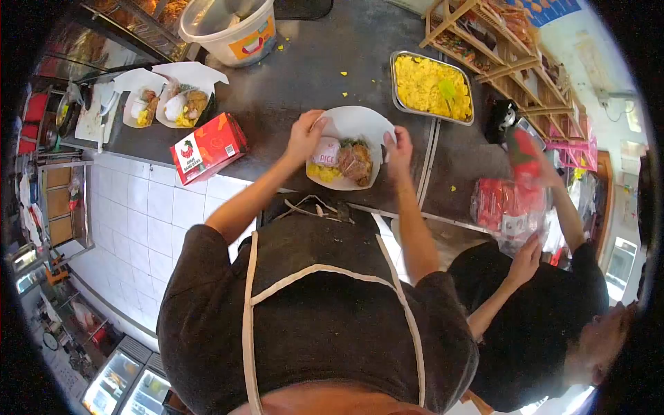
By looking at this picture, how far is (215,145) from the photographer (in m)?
0.419

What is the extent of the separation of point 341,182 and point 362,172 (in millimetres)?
64

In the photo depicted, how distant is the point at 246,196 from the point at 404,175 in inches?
13.13

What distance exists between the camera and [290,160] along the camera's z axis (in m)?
0.413

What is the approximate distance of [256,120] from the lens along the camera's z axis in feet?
1.753

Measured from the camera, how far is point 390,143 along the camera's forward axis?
1.500 feet

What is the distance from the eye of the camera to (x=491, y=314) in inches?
15.28

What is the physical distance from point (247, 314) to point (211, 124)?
1.404ft

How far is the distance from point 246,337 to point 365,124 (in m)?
0.516

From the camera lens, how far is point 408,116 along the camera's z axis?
58.2 cm

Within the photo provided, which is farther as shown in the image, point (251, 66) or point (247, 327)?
point (251, 66)

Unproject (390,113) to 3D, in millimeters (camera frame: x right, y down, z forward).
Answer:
(178, -276, 583)

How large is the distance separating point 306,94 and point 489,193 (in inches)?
26.78

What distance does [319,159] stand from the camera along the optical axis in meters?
0.532

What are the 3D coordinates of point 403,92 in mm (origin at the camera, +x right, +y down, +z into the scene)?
(206, -322, 524)

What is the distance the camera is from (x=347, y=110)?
49.3 centimetres

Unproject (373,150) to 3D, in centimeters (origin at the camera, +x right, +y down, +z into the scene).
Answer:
(11.0, -14.3, 54.0)

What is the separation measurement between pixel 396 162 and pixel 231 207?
1.171 feet

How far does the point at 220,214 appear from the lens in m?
0.335
